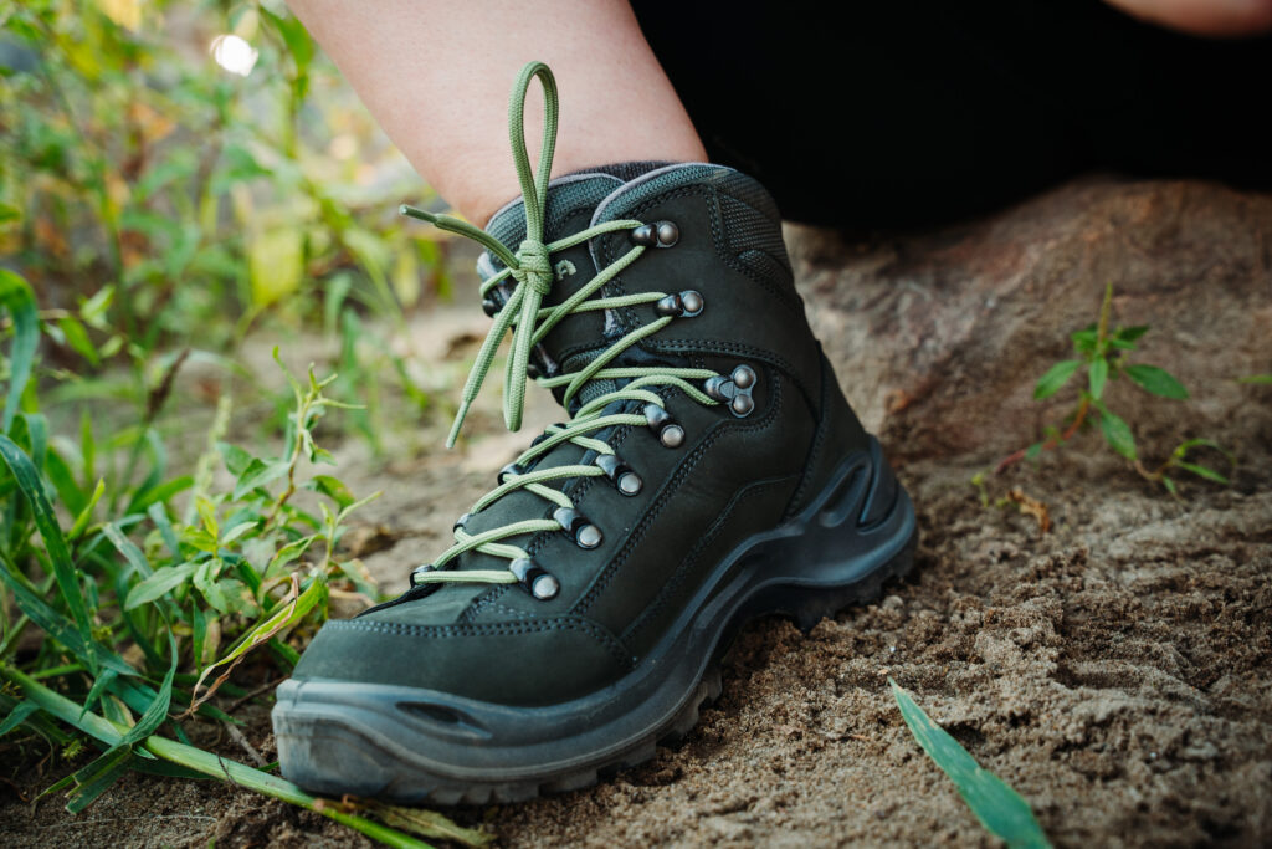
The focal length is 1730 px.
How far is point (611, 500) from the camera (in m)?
0.583
